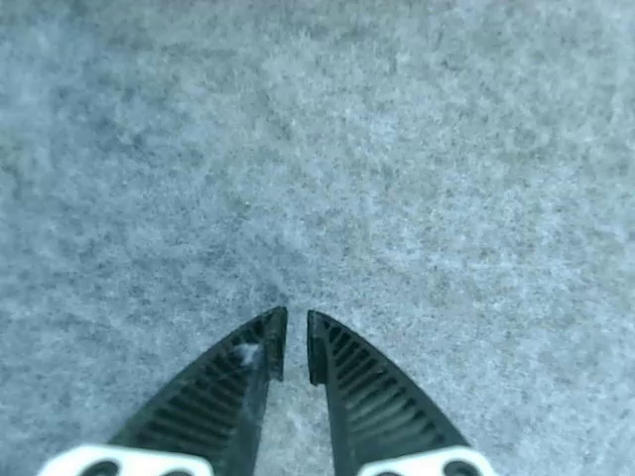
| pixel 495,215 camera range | 5.7in |
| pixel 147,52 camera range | 5.5in |
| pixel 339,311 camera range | 5.3in |
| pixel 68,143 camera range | 5.2in |
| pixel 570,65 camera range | 6.0in |
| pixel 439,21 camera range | 5.9in |
